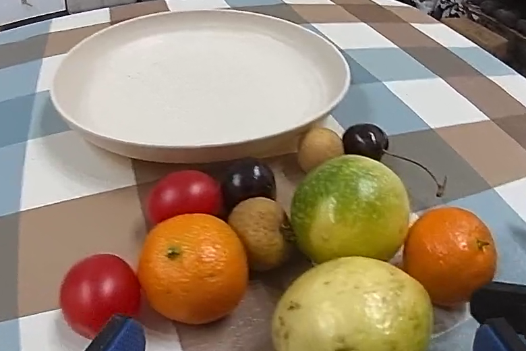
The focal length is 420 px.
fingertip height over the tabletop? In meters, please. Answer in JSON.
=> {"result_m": 0.029}
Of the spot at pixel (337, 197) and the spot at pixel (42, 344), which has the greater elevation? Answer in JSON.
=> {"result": "spot at pixel (337, 197)"}
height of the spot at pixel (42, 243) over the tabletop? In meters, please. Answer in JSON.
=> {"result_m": 0.000}
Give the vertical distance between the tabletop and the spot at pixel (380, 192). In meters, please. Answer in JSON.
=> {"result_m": 0.046}
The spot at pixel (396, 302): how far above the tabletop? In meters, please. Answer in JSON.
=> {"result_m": 0.047}
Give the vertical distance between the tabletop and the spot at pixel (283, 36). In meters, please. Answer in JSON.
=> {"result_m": 0.017}
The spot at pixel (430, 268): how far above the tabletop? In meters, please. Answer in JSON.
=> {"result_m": 0.025}
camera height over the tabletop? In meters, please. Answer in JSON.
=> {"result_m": 0.144}
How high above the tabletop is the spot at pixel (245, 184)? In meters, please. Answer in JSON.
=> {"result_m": 0.022}
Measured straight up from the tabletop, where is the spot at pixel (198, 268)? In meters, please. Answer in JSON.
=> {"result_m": 0.032}
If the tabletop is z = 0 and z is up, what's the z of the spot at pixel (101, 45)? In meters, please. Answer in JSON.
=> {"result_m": 0.020}
